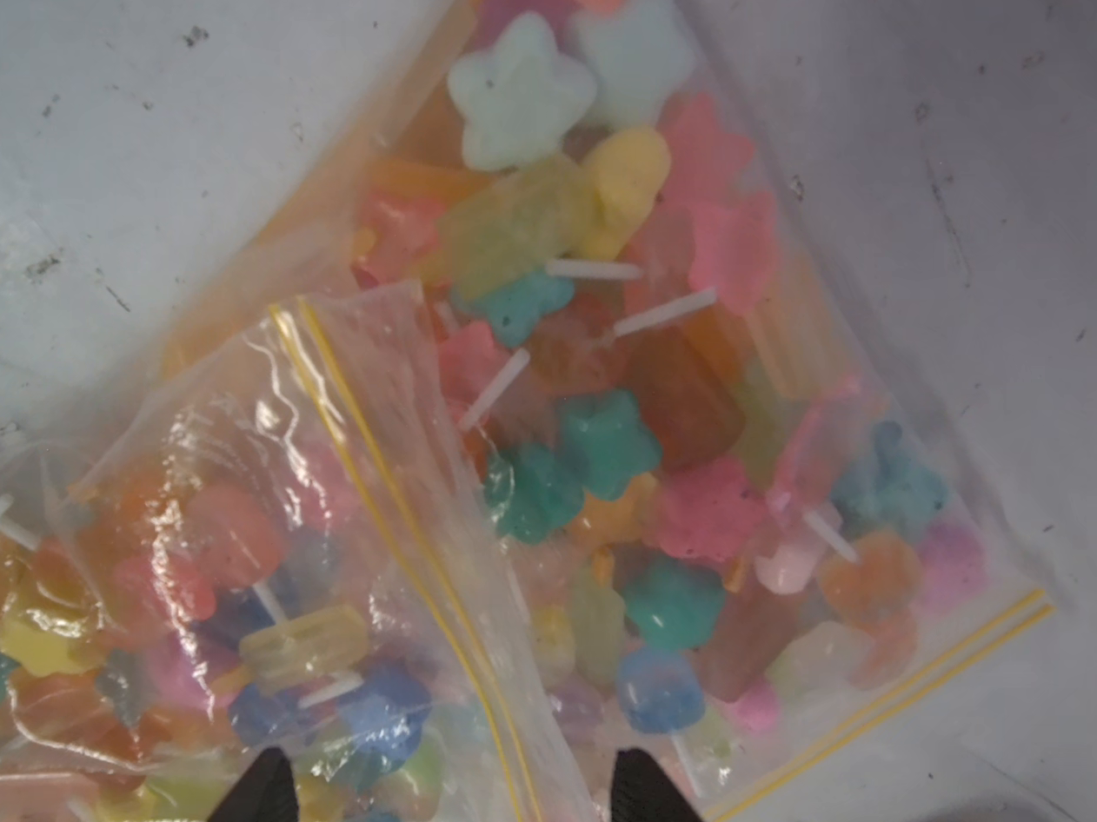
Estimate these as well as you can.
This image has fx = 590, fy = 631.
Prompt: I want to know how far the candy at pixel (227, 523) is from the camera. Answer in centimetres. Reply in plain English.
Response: The estimated depth of the candy at pixel (227, 523) from the camera is 12.8 centimetres.

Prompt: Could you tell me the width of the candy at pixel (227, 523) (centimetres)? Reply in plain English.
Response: In reality, the candy at pixel (227, 523) is 1.7 centimetres wide.

